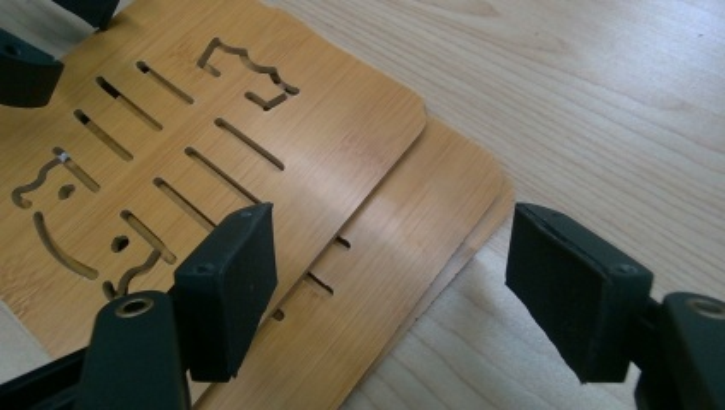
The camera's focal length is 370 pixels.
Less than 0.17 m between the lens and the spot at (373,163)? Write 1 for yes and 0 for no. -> 1
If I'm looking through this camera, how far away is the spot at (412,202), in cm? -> 12.5
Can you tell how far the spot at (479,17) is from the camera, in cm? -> 16.3
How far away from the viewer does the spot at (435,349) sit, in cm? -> 11.7
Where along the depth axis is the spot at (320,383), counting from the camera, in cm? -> 10.7
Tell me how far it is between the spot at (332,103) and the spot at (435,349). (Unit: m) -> 0.094
